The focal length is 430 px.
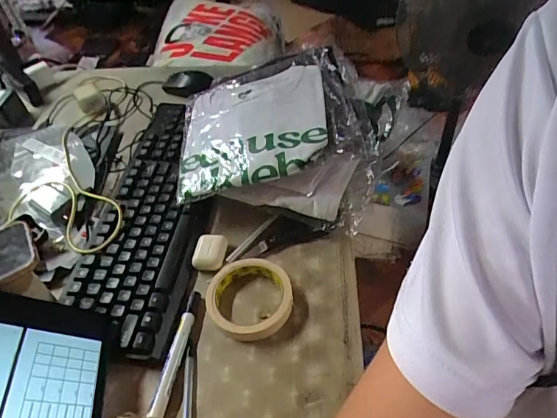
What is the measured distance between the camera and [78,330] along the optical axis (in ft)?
1.41

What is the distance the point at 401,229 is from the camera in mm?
1497

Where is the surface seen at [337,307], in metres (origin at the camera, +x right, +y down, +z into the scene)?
(0.066, 0.110, 0.474)

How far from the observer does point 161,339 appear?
0.46 m

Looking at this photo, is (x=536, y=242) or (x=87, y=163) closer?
(x=536, y=242)

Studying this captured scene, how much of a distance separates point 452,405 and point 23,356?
0.35 metres

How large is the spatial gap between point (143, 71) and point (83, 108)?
0.542 feet

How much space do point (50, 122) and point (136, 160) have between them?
239mm

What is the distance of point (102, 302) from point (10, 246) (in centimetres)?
11.0

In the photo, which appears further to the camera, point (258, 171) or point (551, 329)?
point (258, 171)

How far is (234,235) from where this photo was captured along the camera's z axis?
1.845 ft

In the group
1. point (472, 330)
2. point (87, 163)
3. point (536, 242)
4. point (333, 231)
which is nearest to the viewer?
point (536, 242)

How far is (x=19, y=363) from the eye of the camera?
0.37 metres

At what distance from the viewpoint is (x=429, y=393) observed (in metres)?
0.22

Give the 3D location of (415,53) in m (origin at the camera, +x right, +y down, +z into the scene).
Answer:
(0.585, -0.667, 1.822)

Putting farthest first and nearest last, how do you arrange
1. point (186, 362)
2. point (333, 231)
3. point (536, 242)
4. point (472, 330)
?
point (333, 231)
point (186, 362)
point (472, 330)
point (536, 242)

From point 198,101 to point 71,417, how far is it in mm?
484

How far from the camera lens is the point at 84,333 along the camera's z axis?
1.418 feet

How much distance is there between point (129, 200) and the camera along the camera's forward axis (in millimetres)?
585

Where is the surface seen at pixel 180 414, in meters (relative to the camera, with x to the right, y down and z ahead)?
(-0.094, 0.199, 0.412)

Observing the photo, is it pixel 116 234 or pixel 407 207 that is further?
pixel 407 207

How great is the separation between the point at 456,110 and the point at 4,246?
1385mm

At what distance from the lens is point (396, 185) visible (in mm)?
1595
